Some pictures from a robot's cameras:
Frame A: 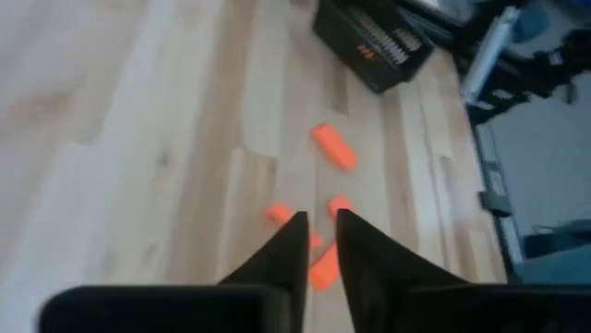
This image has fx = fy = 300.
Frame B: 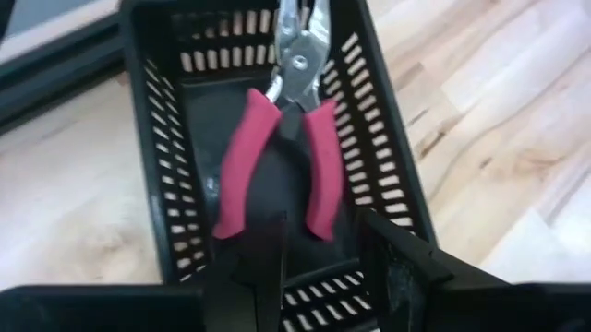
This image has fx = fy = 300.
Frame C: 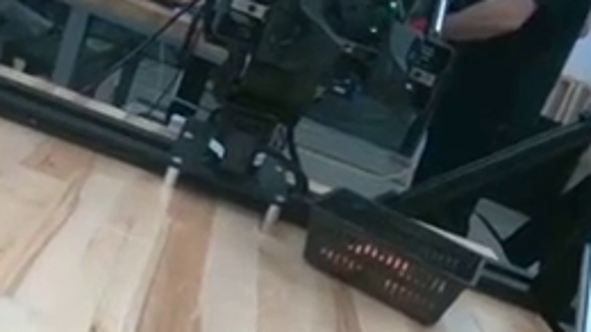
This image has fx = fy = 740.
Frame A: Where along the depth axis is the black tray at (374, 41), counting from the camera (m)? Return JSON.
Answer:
{"answer_m": 0.361}
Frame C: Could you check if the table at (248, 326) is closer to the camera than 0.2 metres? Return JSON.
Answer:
{"answer": false}
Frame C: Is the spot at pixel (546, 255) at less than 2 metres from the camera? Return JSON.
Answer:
{"answer": true}
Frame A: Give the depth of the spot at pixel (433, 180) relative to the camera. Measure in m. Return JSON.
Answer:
{"answer_m": 0.389}
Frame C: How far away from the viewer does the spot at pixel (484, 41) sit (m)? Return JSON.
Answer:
{"answer_m": 2.022}
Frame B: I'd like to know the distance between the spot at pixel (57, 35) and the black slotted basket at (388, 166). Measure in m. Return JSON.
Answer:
{"answer_m": 0.198}
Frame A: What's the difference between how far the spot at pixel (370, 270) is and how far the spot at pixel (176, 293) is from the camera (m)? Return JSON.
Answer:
{"answer_m": 0.036}
